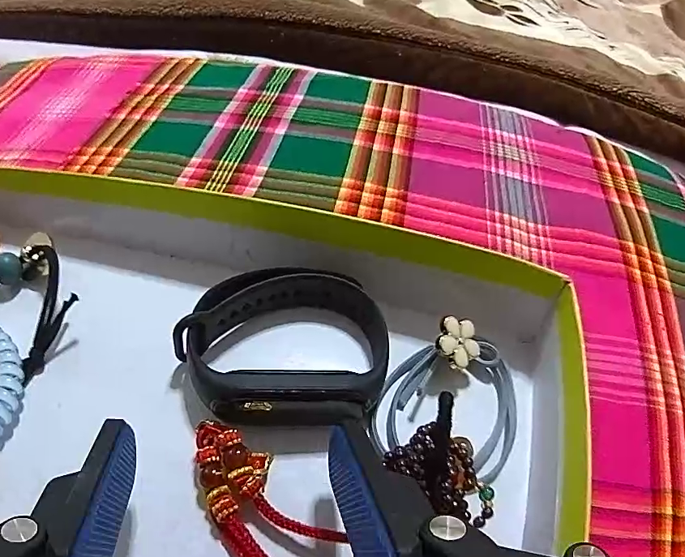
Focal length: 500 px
Prompt: What's the depth of the spot at x=600, y=332 in this frame?
Response: 186 mm

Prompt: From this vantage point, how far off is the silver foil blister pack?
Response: not in view

Prompt: the spot at x=212, y=395 vs the black silicone wristband, which is further away
Response: the black silicone wristband

